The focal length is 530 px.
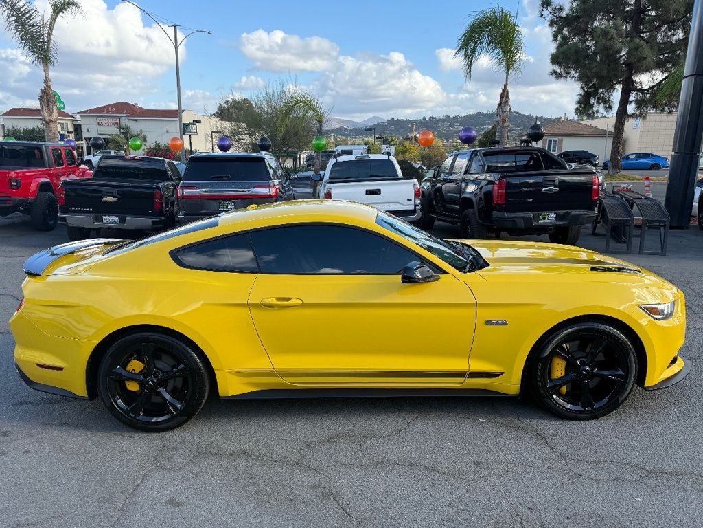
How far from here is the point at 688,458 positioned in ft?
10.4

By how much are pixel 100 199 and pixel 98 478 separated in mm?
7894

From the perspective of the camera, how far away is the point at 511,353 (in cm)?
350

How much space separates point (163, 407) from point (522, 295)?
8.14 feet

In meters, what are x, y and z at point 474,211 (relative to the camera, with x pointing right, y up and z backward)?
(2.17, 0.93, -9.46)

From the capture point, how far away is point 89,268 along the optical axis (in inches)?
143

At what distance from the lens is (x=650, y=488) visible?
2.91m

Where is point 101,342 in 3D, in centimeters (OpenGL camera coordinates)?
(-162, -50, -346)

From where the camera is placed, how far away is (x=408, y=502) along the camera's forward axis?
2.81 m

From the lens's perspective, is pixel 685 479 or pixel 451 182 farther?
pixel 451 182

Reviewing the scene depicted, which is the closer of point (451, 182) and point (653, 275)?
point (653, 275)

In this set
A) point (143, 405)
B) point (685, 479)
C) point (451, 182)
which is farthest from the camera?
point (451, 182)

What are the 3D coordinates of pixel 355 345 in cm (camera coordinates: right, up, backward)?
(3, -53, -349)

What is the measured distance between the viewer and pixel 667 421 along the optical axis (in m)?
3.63

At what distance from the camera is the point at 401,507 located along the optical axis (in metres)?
2.77

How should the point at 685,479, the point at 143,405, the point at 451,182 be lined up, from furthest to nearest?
the point at 451,182 > the point at 143,405 > the point at 685,479

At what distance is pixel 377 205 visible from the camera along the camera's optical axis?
981cm

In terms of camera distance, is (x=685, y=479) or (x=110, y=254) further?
(x=110, y=254)

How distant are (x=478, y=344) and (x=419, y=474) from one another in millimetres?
909

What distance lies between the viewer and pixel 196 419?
148 inches

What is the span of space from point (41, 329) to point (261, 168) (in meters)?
7.02

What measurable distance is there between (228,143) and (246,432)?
20.5 metres

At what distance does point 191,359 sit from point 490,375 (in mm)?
1955
